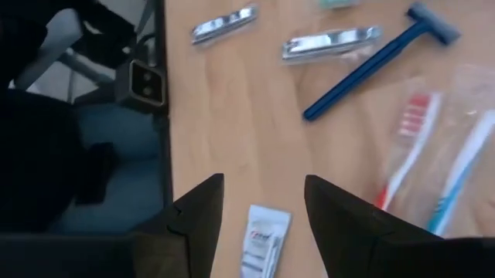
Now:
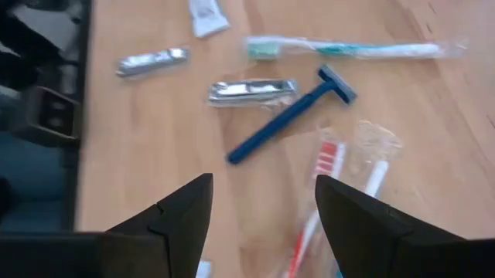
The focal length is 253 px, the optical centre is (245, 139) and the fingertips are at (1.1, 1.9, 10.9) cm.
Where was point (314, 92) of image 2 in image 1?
[402, 37]
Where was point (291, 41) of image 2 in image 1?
out of view
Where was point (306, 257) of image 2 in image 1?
[391, 210]
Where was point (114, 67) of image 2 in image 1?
[186, 35]
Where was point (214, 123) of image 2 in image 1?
[288, 82]
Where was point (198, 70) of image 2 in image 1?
[269, 28]
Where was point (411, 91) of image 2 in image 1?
out of view
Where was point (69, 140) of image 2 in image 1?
[159, 107]
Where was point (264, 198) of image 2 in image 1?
[343, 155]
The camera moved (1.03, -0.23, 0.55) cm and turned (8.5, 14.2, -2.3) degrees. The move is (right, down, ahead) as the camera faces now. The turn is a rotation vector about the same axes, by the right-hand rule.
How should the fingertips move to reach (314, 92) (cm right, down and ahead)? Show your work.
Same point in image 1: (402, 37)
Lens distortion: small
Without the rotation = (402, 37) rotated by (-8.5, -14.2, 2.3) degrees = (323, 91)
Disparity in x = 323 - 314 = 9 px, too small to triangulate
Depth ≈ 20.4 cm
Right of the camera = (x - centre x) * depth / focal length = (314 - 245) * 20.4 / 253 = 5.6 cm
Down from the camera = (y - centre y) * depth / focal length = (92 - 139) * 20.4 / 253 = -3.8 cm
Offset = (right, down, depth) - fingertips = (5.6, -3.8, 20.4) - (1.1, 1.9, 10.9) = (4.5, -5.7, 9.5) cm
Between the fingers? no
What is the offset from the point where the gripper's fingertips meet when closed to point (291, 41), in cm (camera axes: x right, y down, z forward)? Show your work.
Same point in image 1: out of view, so can't triangulate
Depth ≈ 23.1 cm
Right of the camera ≈ 4.3 cm
Down from the camera ≈ -9.1 cm
Offset = (right, down, depth) - fingertips = (4.3, -9.1, 23.1) - (1.1, 1.9, 10.9) = (3.2, -11.0, 12.2) cm
Between the fingers? no
